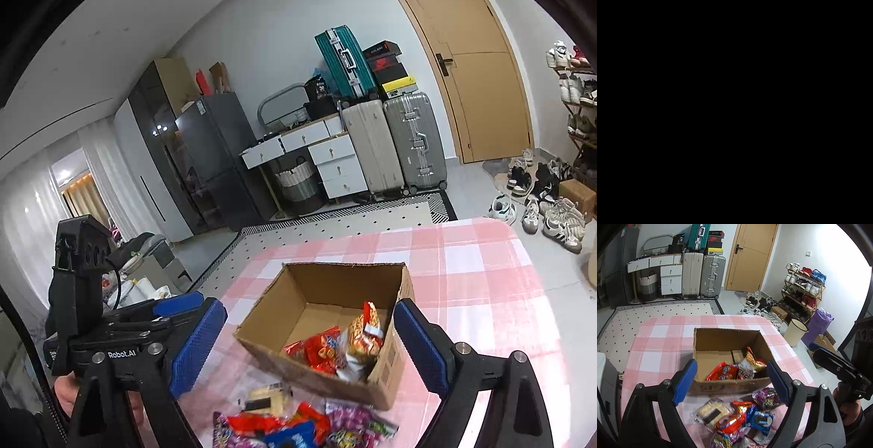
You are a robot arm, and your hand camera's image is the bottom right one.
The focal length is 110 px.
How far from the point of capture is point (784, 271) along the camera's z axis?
2.195 meters

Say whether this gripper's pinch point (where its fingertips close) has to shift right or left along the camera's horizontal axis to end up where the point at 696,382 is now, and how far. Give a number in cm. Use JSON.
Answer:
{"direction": "left", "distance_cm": 7.7}

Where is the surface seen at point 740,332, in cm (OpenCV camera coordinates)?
(2.7, -0.5, 37.8)

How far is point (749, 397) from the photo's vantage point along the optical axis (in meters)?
0.300

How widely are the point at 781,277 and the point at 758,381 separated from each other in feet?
9.584

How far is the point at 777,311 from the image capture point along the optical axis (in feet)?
6.569

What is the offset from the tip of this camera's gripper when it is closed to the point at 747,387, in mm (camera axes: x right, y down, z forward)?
(43, 115, 139)

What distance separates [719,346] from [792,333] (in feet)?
4.579

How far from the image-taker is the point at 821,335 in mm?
1338

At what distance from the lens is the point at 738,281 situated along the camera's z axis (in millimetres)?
2671

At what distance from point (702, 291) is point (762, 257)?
1.973 meters

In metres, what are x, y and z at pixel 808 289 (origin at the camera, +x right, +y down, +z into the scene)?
(1.387, -0.827, 1.462)

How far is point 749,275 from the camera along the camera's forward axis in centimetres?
263.3

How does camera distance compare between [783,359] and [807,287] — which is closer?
[783,359]

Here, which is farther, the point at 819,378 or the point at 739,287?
the point at 739,287

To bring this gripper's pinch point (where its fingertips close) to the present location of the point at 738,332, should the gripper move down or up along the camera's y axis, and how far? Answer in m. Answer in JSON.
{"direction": "up", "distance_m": 0.040}

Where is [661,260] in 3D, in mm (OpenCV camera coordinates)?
(-1194, -1237, 1164)

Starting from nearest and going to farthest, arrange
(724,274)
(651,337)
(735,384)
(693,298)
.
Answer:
(735,384)
(651,337)
(693,298)
(724,274)

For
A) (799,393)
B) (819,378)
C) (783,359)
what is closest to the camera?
(799,393)

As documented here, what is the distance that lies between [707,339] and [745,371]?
0.553ft

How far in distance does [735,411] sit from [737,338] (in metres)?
0.255

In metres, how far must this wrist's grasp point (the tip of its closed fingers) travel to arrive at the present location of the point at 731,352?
0.299

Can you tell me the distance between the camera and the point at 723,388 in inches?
9.53

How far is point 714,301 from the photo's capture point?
2.022 metres

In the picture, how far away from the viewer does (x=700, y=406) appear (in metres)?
0.247

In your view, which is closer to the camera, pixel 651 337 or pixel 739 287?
pixel 651 337

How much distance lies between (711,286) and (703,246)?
0.809m
